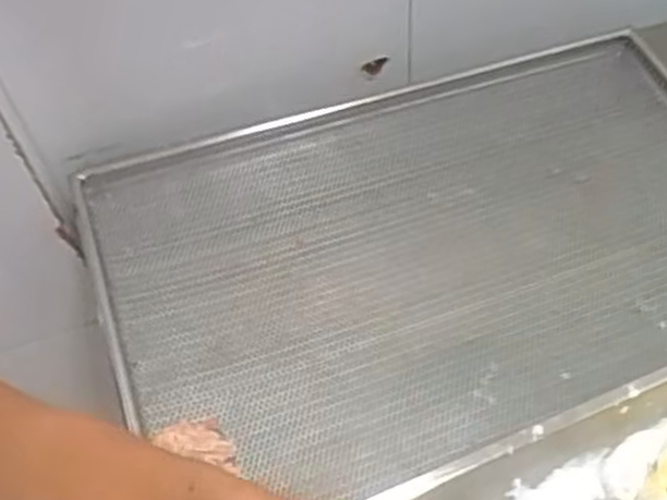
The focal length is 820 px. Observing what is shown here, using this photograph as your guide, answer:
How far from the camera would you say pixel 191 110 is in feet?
3.311

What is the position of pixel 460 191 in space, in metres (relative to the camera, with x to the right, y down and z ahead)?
(0.127, -0.059, 0.810)

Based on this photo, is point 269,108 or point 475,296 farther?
point 269,108

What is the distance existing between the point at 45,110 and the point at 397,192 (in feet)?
1.517

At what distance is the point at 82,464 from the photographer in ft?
1.169

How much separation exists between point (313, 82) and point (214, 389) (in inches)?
16.23

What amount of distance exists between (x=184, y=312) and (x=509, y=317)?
28.9 cm

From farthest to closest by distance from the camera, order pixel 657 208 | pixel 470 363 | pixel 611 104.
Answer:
pixel 611 104, pixel 657 208, pixel 470 363

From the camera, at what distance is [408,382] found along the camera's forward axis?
68.6 centimetres

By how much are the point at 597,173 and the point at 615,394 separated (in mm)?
294

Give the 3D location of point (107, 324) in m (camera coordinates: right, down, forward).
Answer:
(-0.193, 0.064, 0.740)

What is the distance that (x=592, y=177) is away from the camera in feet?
2.645

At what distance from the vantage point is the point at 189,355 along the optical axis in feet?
2.363

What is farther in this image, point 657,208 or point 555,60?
point 555,60

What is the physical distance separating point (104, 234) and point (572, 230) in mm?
444

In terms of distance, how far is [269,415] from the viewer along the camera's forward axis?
2.260 ft

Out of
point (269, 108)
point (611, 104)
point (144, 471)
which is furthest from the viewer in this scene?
point (269, 108)

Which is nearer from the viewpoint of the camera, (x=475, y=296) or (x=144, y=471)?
(x=144, y=471)

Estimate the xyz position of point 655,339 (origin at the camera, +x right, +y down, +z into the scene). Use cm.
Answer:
(27.9, 7.8, 67.8)

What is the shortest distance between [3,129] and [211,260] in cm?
20.0

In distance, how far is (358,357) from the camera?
71.0 centimetres

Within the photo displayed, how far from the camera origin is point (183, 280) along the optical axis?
0.764 metres

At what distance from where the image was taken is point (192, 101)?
1.002 m
